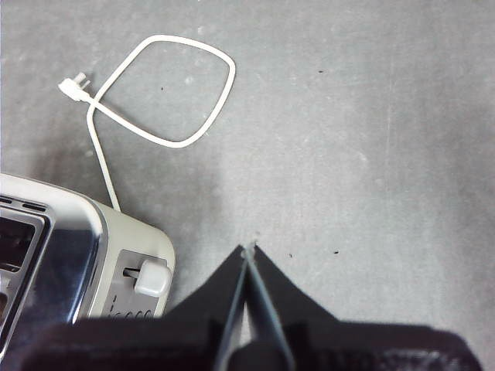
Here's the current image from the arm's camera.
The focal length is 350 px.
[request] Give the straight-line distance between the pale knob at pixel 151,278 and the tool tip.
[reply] 17.3cm
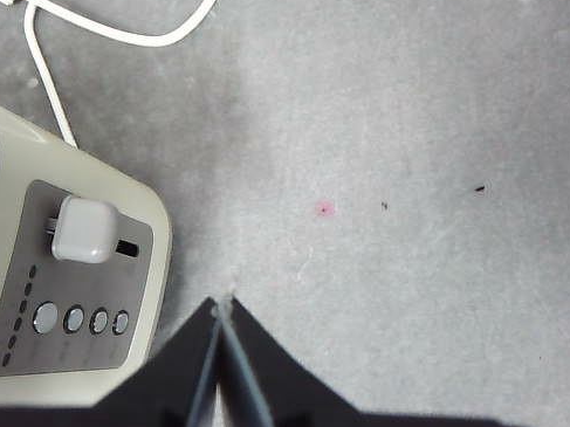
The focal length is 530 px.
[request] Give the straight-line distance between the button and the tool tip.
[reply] 14.8cm
